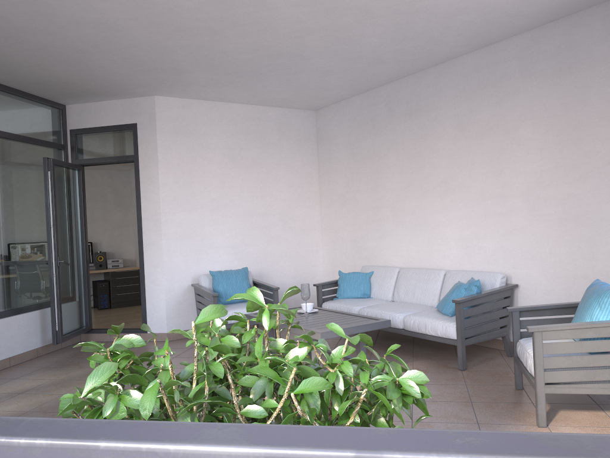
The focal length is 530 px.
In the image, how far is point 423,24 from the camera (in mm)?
4401

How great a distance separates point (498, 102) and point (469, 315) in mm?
2026

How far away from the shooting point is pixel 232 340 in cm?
97

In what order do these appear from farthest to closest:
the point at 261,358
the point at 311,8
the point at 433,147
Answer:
the point at 433,147
the point at 311,8
the point at 261,358

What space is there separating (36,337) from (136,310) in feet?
12.9

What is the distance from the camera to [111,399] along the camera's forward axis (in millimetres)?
732

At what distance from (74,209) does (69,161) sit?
639 millimetres

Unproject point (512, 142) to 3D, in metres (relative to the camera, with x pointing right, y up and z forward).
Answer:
(1.90, 0.80, 4.86)

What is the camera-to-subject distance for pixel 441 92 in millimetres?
5530

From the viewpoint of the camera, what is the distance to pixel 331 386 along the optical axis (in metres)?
0.83

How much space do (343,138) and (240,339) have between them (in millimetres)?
6121

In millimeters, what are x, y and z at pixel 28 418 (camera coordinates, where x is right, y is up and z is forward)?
(-255, -175, 487)

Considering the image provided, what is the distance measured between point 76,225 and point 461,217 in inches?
174

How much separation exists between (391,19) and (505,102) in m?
1.42

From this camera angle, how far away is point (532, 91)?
4661mm

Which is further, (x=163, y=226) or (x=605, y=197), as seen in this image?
(x=163, y=226)

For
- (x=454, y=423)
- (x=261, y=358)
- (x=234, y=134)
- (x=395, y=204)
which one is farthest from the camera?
(x=234, y=134)

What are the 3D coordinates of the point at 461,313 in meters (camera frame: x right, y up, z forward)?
(1.31, -0.71, 4.42)

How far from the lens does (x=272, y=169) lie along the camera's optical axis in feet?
23.2

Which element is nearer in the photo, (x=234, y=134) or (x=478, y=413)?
(x=478, y=413)

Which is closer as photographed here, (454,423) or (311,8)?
(454,423)

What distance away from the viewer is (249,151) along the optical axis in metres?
6.89

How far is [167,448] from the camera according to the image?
0.41 meters
